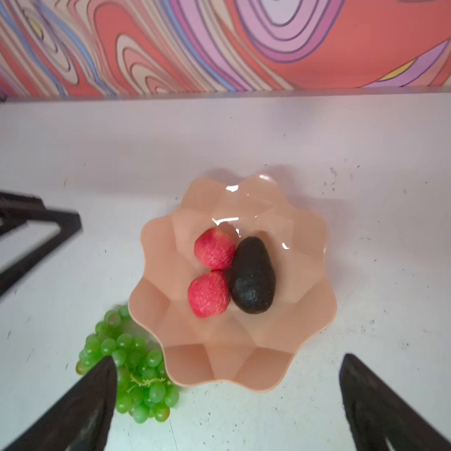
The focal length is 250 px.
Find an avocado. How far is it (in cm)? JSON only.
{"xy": [252, 277], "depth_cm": 29.9}
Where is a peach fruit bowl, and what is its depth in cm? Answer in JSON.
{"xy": [237, 346], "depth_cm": 30.7}
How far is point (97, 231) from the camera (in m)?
0.44
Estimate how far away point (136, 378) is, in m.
0.30
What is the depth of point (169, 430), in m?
0.31
